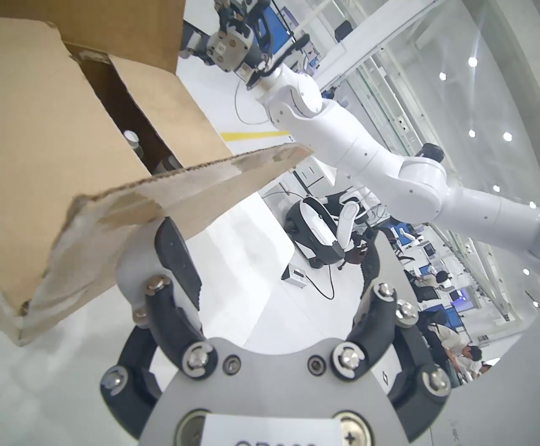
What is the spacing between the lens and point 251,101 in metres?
3.291

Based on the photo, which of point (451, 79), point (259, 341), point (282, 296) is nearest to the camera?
point (259, 341)

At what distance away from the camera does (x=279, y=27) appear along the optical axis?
3.491 meters

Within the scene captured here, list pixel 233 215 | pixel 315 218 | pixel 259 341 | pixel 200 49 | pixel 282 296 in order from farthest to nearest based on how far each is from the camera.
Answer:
pixel 315 218 > pixel 282 296 > pixel 259 341 > pixel 233 215 > pixel 200 49

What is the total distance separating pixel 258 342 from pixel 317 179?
2391 mm

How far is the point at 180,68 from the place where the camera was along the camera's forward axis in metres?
2.010

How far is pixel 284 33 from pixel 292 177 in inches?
122.00

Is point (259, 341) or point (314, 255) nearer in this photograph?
point (259, 341)

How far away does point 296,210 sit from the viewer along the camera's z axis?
197.8cm

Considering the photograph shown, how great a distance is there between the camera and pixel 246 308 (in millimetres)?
430

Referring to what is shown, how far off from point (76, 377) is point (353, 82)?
32.164 ft

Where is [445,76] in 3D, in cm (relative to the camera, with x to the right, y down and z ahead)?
(568.5, -489.4, 615.1)

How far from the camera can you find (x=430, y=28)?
18.431 feet

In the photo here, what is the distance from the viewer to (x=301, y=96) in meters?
0.358

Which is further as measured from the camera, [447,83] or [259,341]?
[447,83]

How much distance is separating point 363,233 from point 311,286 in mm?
1056

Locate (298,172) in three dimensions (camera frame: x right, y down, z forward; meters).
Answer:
(0.353, -0.766, 3.076)

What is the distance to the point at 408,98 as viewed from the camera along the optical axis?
691.7 cm

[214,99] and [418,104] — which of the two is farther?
[418,104]

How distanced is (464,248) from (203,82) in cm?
702.2

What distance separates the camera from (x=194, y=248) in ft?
1.296

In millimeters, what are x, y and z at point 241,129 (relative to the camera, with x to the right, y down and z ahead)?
(-409, -1151, 2439)

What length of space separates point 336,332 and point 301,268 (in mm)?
659
